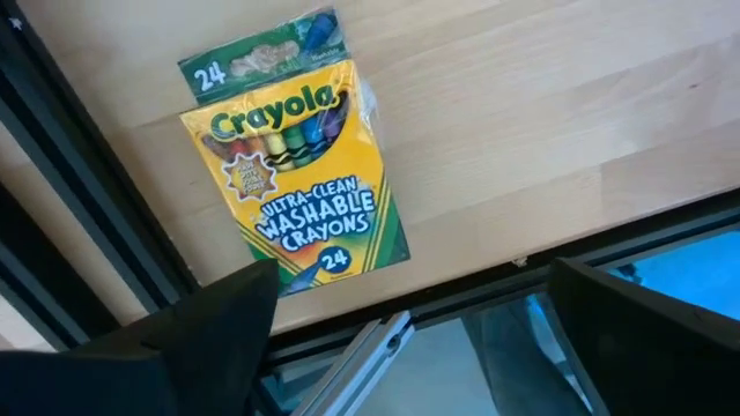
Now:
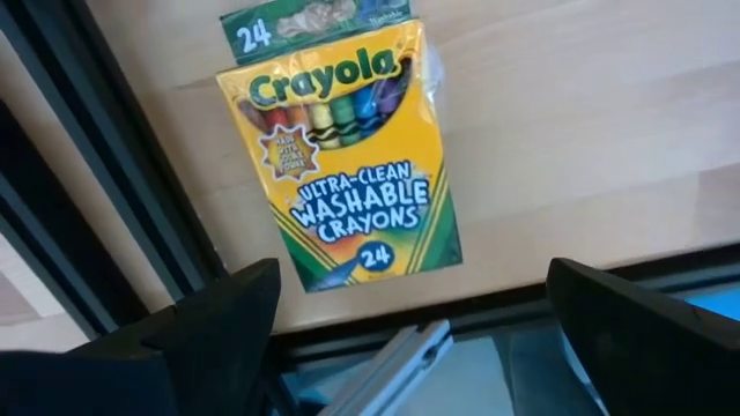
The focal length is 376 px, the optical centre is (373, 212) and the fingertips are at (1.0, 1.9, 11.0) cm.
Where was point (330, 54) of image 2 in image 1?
[278, 92]
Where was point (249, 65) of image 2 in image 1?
[208, 104]
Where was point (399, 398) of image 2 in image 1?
[368, 384]
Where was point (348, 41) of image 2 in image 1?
[293, 80]
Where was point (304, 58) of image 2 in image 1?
[256, 96]
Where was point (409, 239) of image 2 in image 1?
[362, 242]
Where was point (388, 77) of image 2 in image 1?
[329, 107]
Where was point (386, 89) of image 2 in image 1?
[329, 117]
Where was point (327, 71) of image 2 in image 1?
[277, 106]
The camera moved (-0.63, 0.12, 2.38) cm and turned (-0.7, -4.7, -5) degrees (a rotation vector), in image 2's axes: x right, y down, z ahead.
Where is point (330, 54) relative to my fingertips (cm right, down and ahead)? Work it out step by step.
Match in image 1: (278, 92)
Lens distortion: small
Corrected for the turn = (278, 92) rotated by (0.7, 4.7, 5) degrees = (321, 82)
Parallax in y = 82 − 54 = 28 px
Pixels from centre = 82 − 212 = -130 px
Depth = (focal length × move down − pixels from centre × move ahead) ÷ parallax = (376 × 0.12 − (-130) × 2.38) ÷ 28 = (45.12 − (-309.4)) ÷ 28 = 354.52 ÷ 28 = 12.7 cm
Right of the camera = (x − centre x) × depth ÷ focal length = (330 − 373) × 12.7 ÷ 376 = -1.5 cm
Down from the camera = (y − centre y) × depth ÷ focal length = (54 − 212) × 12.7 ÷ 376 = -5.3 cm
Offset = (right, down, depth) − fingertips = (-1.5, -5.3, 12.7) − (1.0, 1.9, 11.0) = (-2.5, -7.2, 1.7) cm
Between the fingers? no
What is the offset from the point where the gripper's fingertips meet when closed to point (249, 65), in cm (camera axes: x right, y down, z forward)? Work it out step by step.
Match in image 1: (208, 104)
Lens distortion: small
Corrected for the turn = (208, 104) rotated by (0.7, 4.7, 5) degrees = (253, 90)
Parallax in y = 90 − 65 = 25 px
Pixels from centre = 90 − 212 = -122 px
Depth = (focal length × move down − pixels from centre × move ahead) ÷ parallax = (376 × 0.12 − (-122) × 2.38) ÷ 25 = (45.12 − (-290.36)) ÷ 25 = 335.48 ÷ 25 = 13.4 cm
Right of the camera = (x − centre x) × depth ÷ focal length = (249 − 373) × 13.4 ÷ 376 = -4.4 cm
Down from the camera = (y − centre y) × depth ÷ focal length = (65 − 212) × 13.4 ÷ 376 = -5.2 cm
Offset = (right, down, depth) − fingertips = (-4.4, -5.2, 13.4) − (1.0, 1.9, 11.0) = (-5.4, -7.1, 2.4) cm
Between the fingers? no
